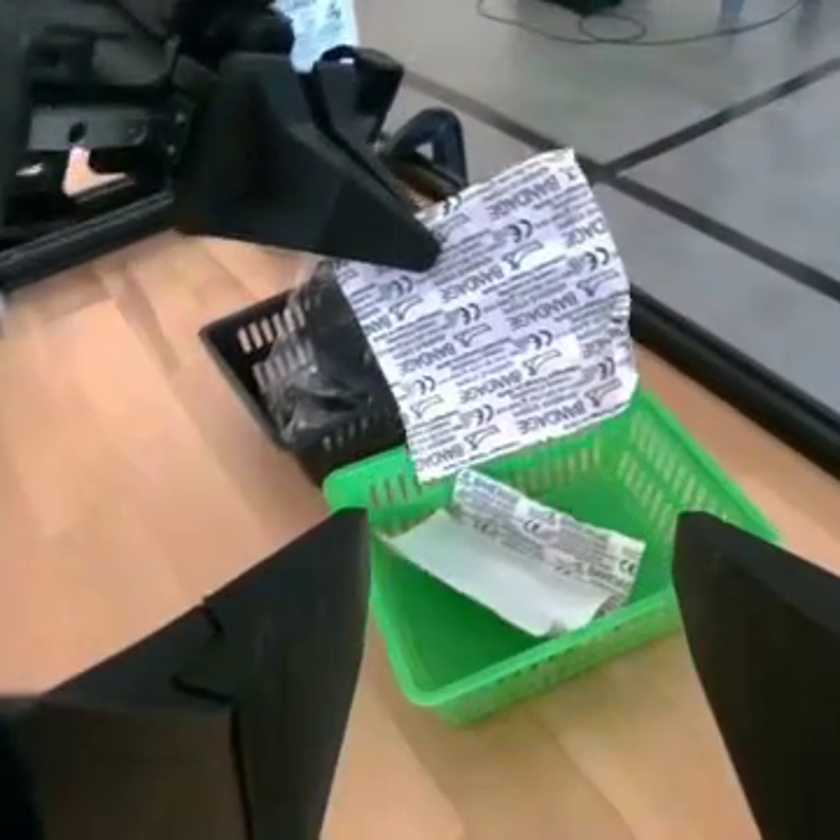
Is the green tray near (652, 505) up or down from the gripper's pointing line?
Down.
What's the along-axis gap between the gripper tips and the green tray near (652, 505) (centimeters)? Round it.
23 cm.
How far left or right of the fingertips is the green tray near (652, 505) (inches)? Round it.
Right: 3 in.
